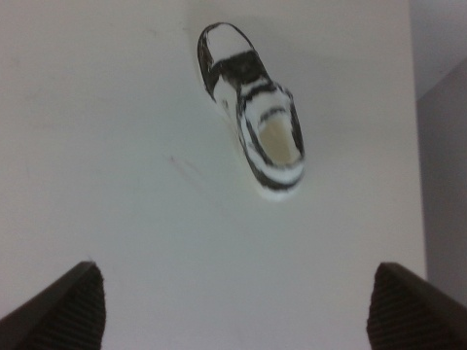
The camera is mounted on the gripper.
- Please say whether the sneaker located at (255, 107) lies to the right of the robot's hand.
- yes
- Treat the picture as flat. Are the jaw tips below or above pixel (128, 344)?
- above
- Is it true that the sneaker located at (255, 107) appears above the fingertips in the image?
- yes
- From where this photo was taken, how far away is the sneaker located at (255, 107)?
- 0.337 m
